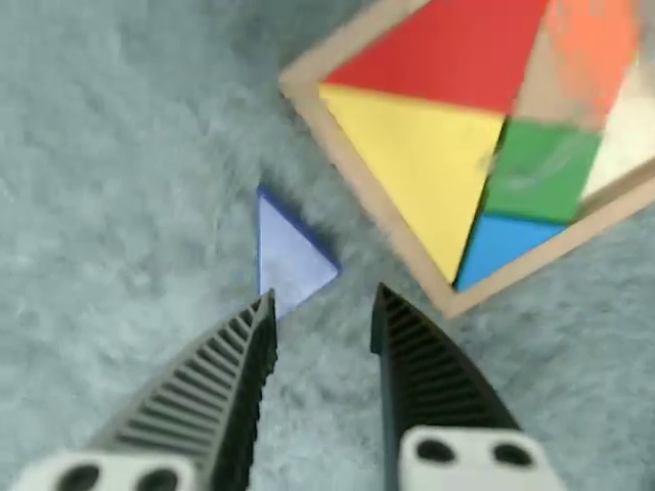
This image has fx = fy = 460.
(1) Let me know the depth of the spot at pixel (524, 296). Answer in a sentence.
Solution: Along the camera's viewing axis, the spot at pixel (524, 296) is 8.0 in out.
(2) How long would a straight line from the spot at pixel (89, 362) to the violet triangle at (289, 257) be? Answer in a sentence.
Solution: In the real scene, the spot at pixel (89, 362) and the violet triangle at (289, 257) are separated by 4.3 in, point to point.
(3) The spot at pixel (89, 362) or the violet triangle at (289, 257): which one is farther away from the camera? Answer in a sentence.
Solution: Given the spot at pixel (89, 362) and the violet triangle at (289, 257), the farther one from the lens is the spot at pixel (89, 362).
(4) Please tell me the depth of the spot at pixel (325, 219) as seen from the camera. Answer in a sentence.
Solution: The spot at pixel (325, 219) has a depth from the camera of 7.4 in.
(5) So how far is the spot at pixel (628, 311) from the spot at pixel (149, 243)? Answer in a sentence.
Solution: Measured point to point, the spot at pixel (628, 311) and the spot at pixel (149, 243) are 8.3 in apart.
